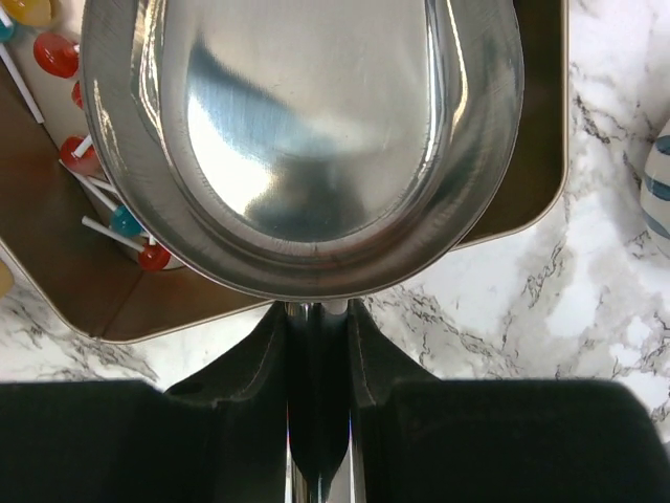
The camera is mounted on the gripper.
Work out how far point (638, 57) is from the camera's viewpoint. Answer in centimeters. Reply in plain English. Close to 17.5cm.
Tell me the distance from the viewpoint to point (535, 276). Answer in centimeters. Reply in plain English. Around 22.6cm.
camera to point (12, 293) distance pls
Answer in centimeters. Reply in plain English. 20.3cm.
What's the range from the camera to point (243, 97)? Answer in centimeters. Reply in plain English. Roughly 13.2cm from the viewpoint.
